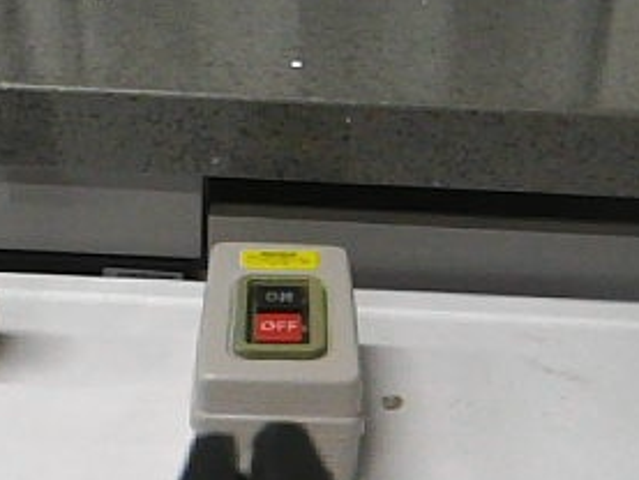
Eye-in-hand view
Prompt: Find the grey box. Give the pixel, then the depth in m. (Use "null" if it's out of view.)
Response: (280, 395), 0.39 m

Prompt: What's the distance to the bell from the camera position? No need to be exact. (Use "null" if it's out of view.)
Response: null

Prompt: How far away does the spot at pixel (102, 441) sit from the point where this was shot? No need to be exact.
Response: About 0.42 m.

Prompt: Tell which is farther away: the spot at pixel (51, 377) or the spot at pixel (312, 395).
Response: The spot at pixel (51, 377).

